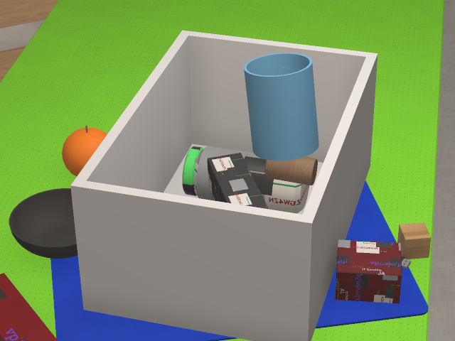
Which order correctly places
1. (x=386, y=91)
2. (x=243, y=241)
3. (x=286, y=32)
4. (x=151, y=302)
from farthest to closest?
(x=286, y=32), (x=386, y=91), (x=151, y=302), (x=243, y=241)

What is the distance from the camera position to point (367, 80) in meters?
1.391

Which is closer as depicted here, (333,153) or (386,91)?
(333,153)

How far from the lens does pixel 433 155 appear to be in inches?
61.57

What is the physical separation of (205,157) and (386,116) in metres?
0.342

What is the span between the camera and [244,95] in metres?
1.520

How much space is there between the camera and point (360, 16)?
6.333ft

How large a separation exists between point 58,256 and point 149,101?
0.702ft

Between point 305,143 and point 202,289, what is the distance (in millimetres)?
238

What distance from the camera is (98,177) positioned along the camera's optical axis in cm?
124.5

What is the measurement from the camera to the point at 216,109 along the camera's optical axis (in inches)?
60.79

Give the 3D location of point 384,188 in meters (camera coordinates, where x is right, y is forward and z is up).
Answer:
(0.206, 1.497, -0.024)

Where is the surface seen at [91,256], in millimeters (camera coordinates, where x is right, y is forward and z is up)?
(-149, 1249, -94)

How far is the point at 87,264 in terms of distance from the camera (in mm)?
1257

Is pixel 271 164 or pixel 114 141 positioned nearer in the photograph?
pixel 114 141

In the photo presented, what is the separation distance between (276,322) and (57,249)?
0.282 m

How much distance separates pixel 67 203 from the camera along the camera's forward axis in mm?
1435

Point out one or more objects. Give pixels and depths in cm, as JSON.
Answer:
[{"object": "bowl", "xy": [46, 224], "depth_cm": 142.4}, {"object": "cylinder", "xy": [293, 170], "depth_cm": 137.2}]
